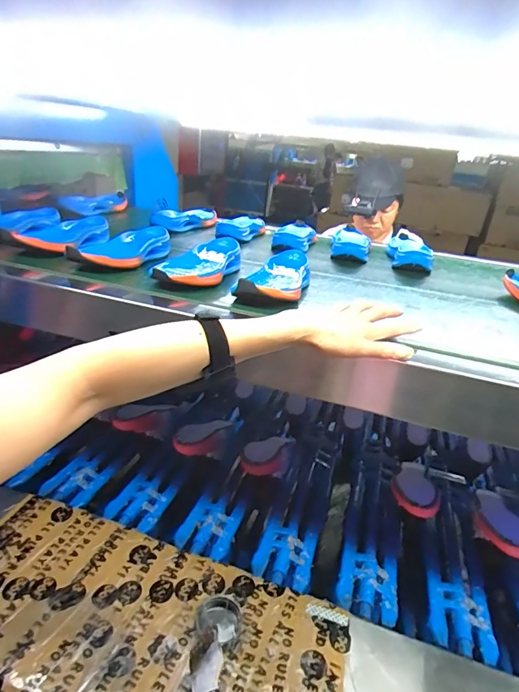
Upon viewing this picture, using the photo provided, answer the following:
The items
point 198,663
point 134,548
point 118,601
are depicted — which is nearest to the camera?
point 198,663

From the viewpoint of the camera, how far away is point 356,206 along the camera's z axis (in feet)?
4.302

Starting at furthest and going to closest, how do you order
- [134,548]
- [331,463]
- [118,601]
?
[331,463] > [134,548] > [118,601]

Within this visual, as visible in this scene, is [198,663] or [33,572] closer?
[198,663]

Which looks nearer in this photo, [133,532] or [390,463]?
[133,532]

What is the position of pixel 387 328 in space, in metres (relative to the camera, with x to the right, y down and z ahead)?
(0.157, -0.021, 0.510)

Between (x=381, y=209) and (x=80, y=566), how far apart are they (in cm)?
120.2

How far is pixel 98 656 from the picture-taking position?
509mm

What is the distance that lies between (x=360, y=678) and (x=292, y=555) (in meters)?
0.204

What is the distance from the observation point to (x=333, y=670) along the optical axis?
51.6 centimetres

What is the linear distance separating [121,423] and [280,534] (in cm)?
36.1

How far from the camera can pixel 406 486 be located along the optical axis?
0.765 m

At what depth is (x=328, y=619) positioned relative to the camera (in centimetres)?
57.2

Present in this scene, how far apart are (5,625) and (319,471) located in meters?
0.593

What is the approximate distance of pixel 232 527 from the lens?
748 millimetres

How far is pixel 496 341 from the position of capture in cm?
57.3

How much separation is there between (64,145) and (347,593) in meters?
1.125

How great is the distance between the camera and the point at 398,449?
0.967m

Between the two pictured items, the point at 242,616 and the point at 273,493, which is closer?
the point at 242,616

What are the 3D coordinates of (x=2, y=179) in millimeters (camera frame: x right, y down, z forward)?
(-549, -356, 889)

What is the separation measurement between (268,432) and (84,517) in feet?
1.483

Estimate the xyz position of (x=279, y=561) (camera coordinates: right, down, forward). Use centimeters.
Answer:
(3.3, 35.3, 67.9)

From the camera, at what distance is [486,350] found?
547 mm
